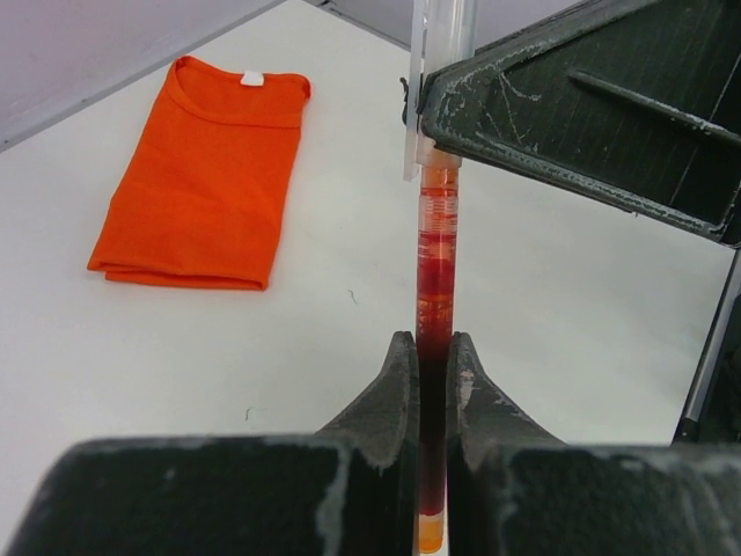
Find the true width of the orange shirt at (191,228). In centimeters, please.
Probably around 15.2cm.
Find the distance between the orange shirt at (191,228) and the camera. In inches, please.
The depth is 18.3in.
